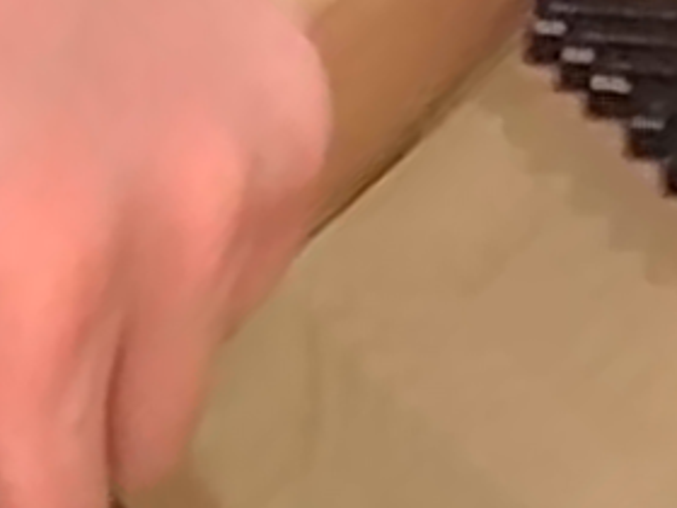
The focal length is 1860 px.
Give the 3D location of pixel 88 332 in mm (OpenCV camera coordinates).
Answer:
(-29, 9, 214)

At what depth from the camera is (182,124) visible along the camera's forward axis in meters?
0.221

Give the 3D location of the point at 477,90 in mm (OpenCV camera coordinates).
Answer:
(39, -46, 531)

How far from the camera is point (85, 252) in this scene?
207 mm

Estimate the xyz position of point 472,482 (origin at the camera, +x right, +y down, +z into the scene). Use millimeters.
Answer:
(35, 60, 491)

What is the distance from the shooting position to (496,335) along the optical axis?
1.658 feet

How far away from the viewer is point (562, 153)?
1.718 feet

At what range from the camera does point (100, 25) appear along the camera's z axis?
22.0cm

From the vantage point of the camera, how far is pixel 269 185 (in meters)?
0.229

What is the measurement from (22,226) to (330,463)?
0.293 meters

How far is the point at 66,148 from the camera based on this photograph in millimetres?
209

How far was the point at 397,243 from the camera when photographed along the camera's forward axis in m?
0.513

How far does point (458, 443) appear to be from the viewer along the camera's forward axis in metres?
0.494

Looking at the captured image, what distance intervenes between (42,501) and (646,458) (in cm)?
29.2

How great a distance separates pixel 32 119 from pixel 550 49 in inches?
13.20
